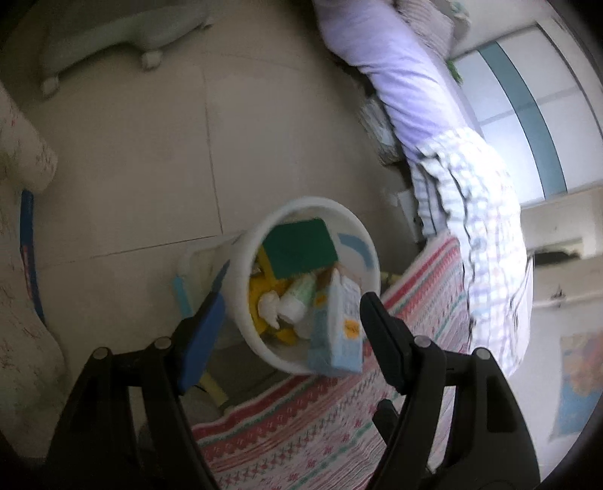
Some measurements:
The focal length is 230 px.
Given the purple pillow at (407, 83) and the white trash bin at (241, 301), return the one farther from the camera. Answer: The purple pillow
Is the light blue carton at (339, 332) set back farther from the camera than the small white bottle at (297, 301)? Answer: No
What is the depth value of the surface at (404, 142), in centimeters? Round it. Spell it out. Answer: Fifty-six centimetres
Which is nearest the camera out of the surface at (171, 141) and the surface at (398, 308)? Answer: The surface at (398, 308)
